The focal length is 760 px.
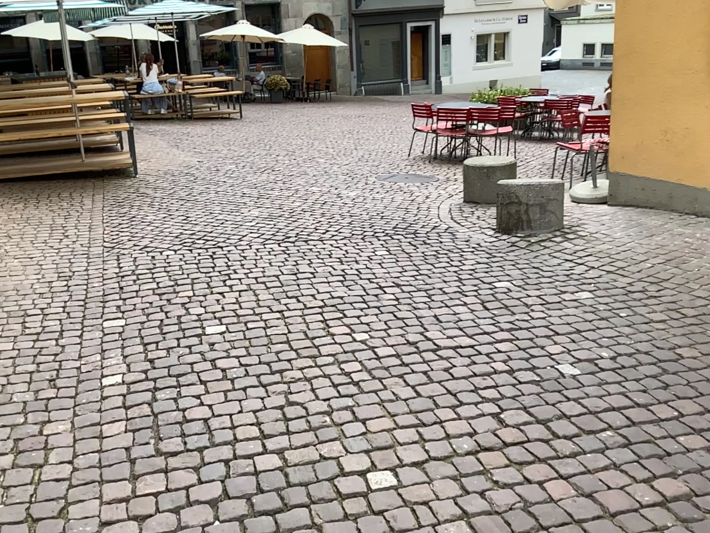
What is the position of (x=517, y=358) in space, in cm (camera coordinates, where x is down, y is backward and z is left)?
(41, -347, -73)

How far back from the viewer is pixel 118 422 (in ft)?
9.68

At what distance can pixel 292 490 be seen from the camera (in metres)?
2.49

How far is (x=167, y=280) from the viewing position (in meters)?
4.67

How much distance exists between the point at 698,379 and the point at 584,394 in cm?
52

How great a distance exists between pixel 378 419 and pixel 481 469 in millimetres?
492

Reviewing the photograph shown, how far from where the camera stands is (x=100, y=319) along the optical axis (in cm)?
404

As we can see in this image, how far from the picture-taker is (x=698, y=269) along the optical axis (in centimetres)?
479

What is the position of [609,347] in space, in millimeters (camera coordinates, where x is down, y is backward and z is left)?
(374, -3566, -1171)

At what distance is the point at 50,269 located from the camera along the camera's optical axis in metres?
4.90

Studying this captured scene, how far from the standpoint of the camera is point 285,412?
9.85 feet

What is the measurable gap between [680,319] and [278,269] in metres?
2.35

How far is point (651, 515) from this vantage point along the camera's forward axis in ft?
7.65

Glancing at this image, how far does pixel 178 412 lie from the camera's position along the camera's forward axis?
3029mm

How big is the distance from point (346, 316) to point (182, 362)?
947 millimetres

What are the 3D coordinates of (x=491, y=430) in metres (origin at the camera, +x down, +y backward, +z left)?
(0.60, -2.84, -0.50)

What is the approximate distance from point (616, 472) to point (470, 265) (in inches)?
97.8

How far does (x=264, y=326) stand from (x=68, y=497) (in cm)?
158
